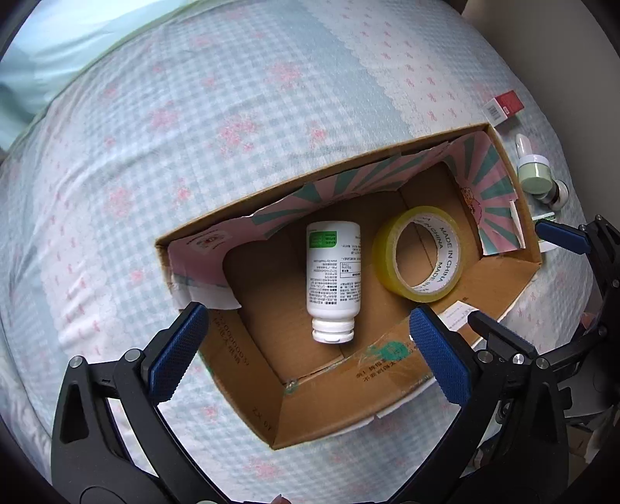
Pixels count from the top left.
With the gripper opened to 30 millimetres, will the white pill bottle near (332,242) fit between the fingers?
No
Camera-to-blue checked sheet near (220,104) range (millimeters)? A rough figure will do. Don't use digits.
Two hundred forty-one millimetres
What's the distance to the white pill bottle near (332,242) from the camera position (millimeters)? A rough figure will do. Don't use digits.
One hundred ninety-four millimetres
Depth estimate for the cardboard box near (295,389), please. (Unit: millimeters) A rough figure will do. Don't use digits.
One hundred ninety-seven millimetres
